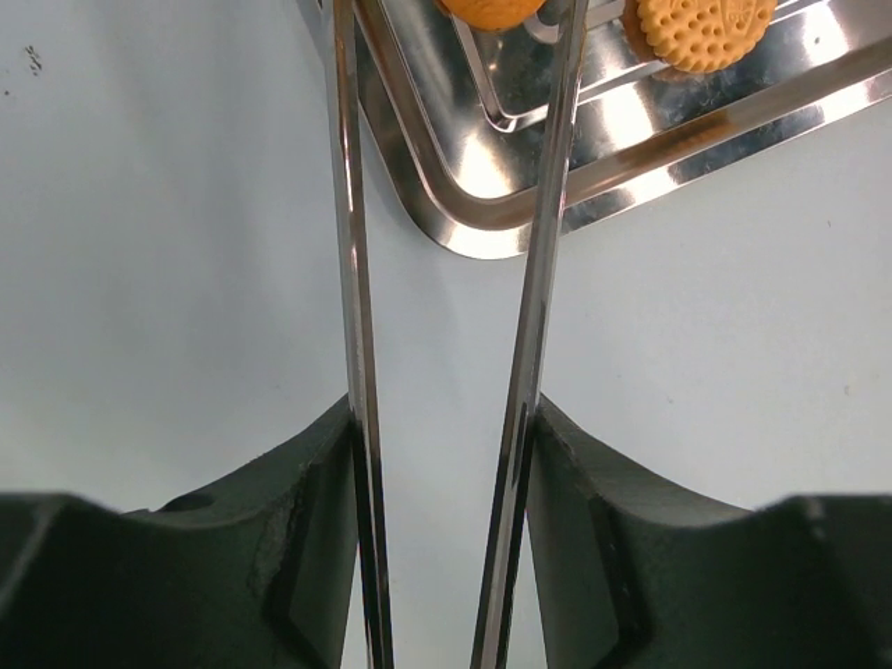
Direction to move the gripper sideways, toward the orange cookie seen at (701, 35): right.
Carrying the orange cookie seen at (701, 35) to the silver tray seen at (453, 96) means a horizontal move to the left in the frame.
